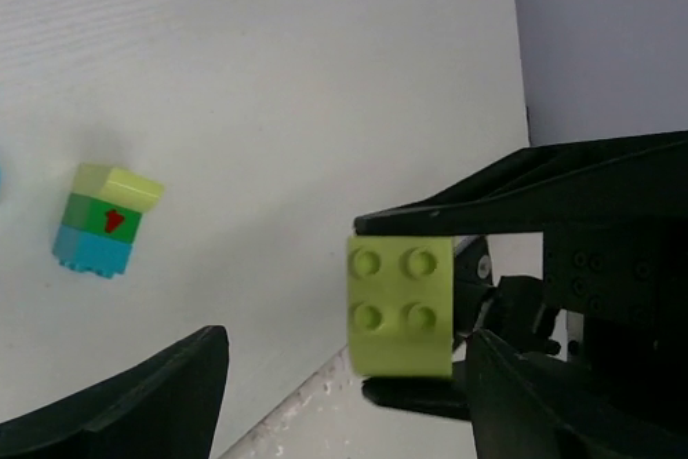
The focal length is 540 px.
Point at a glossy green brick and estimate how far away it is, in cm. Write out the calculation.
Location: (97, 217)
Opposite edges: (67, 208), (137, 228)
Size in pixels = √((137 − 67)² + (228 − 208)²) = 73 px
Physical size ≈ 4.0 cm
Distance from the camera = focal length × physical size / size in pixels = 540 × 4.0 / 73 = 29.6 cm
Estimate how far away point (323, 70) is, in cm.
43.7
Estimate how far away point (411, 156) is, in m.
0.54
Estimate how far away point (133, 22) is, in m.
0.32
